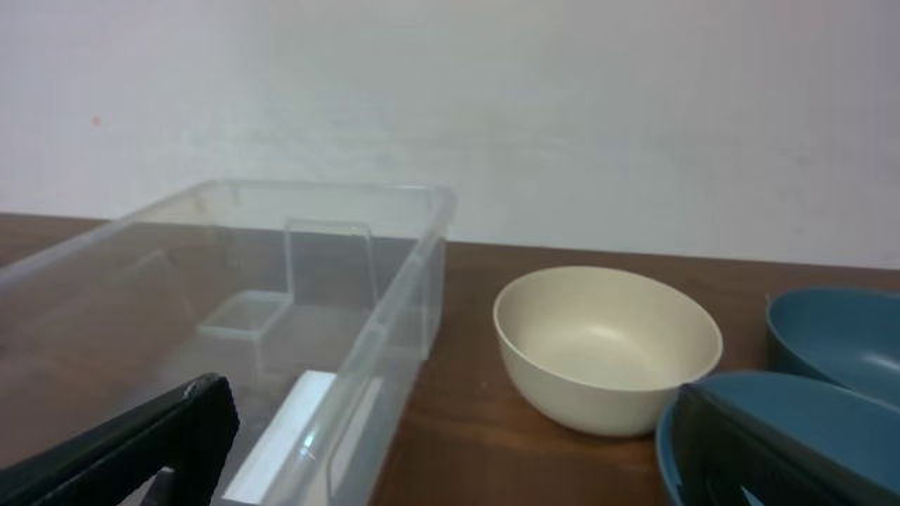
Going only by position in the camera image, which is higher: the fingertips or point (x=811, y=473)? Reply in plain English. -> The fingertips are higher in the camera image.
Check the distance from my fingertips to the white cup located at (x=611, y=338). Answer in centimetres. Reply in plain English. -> Measured from the fingertips, the white cup located at (x=611, y=338) is 36.0cm away.
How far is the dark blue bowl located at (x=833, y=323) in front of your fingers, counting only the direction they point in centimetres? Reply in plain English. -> The fingertips would come level with the dark blue bowl located at (x=833, y=323) after a forward move of 25.9cm.
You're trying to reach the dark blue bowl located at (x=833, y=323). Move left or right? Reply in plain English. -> To grasp the dark blue bowl located at (x=833, y=323), the jaws have to slide right.
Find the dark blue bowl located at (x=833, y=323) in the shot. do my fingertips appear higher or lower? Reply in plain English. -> In the shot, the fingertips appear lower than the dark blue bowl located at (x=833, y=323).
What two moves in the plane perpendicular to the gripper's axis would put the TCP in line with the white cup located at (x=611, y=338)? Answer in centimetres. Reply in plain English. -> To line the gripper up with the white cup located at (x=611, y=338) in its own frame, it should move 15.0cm right and 17.5cm down.
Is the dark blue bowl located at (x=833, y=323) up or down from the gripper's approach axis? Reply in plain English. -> In the gripper frame, the vertical direction toward the dark blue bowl located at (x=833, y=323) is down.
